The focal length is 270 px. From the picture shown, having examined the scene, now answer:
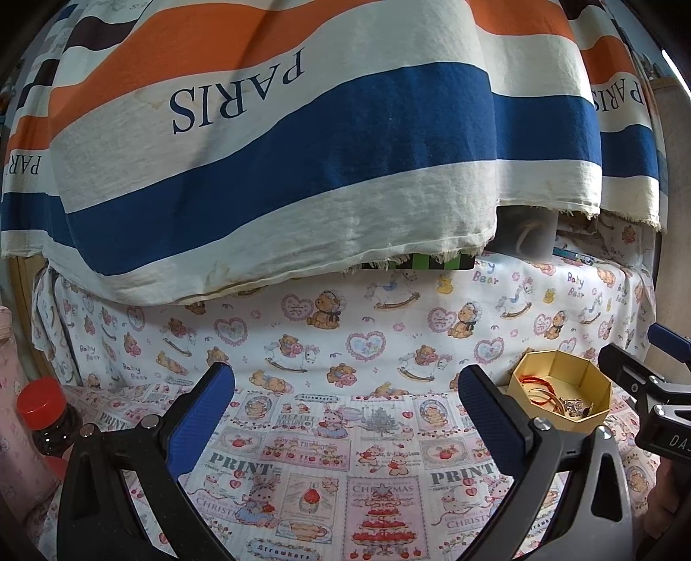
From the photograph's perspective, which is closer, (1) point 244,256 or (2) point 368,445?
(1) point 244,256

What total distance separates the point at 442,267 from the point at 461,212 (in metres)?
0.076

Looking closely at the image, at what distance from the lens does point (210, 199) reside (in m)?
0.174

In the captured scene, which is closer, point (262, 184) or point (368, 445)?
point (262, 184)

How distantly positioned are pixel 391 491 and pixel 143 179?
29.4cm

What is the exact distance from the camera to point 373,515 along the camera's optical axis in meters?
0.130

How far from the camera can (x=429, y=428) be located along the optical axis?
0.695 feet

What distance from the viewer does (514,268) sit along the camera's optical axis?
0.719 ft

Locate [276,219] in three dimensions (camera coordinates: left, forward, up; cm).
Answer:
(4.0, 15.0, 4.0)

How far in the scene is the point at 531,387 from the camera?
237 millimetres

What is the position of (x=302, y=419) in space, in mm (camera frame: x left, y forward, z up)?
(38, 225, -123)

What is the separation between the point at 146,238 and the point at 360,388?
0.248m

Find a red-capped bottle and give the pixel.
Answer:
(41, 410)

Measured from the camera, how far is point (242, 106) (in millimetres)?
162

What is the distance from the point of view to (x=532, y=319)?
0.774 ft

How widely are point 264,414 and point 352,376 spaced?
3.82 inches

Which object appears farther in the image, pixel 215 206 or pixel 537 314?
pixel 537 314

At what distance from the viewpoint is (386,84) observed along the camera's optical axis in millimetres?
113
